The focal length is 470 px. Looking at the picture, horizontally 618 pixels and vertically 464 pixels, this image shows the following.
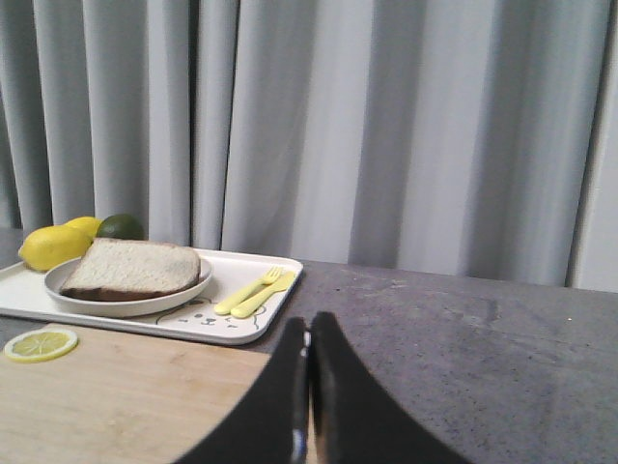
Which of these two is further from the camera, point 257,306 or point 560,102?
point 560,102

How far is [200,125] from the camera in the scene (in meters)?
0.769

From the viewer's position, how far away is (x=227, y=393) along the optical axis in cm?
38.4

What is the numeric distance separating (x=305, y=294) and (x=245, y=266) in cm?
12.6

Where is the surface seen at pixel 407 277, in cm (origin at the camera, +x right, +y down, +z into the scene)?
(15.3, 8.6, 72.2)

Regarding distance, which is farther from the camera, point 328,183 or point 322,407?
point 328,183

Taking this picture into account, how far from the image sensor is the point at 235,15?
0.727 meters

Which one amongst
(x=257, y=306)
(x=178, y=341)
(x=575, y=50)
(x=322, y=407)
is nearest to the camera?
(x=322, y=407)

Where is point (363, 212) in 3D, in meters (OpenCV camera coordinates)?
(0.094, -0.014, 0.775)

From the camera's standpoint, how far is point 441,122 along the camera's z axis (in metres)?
0.738

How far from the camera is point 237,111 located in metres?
0.751

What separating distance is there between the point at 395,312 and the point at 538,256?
29.2 centimetres

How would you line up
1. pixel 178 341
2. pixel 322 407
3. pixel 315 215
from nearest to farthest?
pixel 322 407, pixel 178 341, pixel 315 215

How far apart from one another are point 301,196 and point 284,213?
0.044 metres

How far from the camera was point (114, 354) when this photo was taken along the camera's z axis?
435 mm

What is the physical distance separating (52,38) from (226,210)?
0.401 meters

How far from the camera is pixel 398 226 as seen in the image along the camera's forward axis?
0.807 m

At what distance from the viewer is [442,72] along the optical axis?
0.724 metres

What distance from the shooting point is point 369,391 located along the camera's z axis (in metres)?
0.080

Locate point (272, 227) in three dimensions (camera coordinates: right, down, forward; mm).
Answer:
(-59, 12, 839)

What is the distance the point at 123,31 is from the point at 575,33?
686 mm

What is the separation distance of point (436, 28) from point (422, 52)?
0.038m
